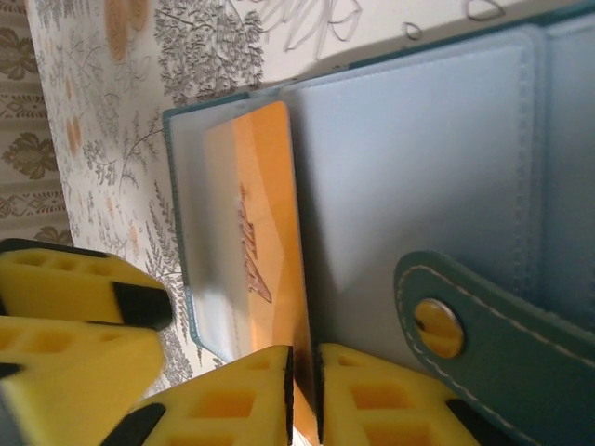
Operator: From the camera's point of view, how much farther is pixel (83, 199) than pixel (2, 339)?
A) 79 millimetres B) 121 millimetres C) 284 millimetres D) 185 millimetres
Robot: C) 284 millimetres
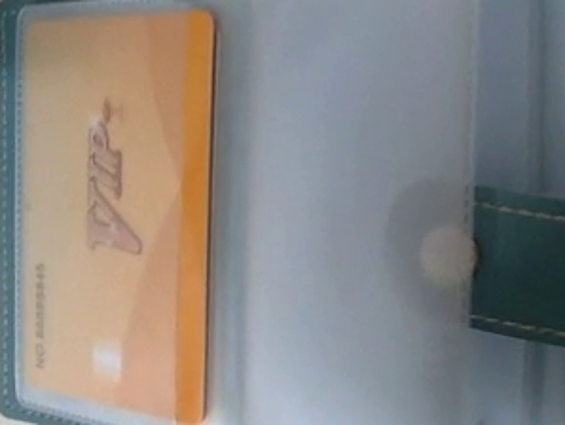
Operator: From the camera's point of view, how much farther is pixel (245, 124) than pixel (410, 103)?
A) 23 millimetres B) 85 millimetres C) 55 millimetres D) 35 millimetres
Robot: A) 23 millimetres
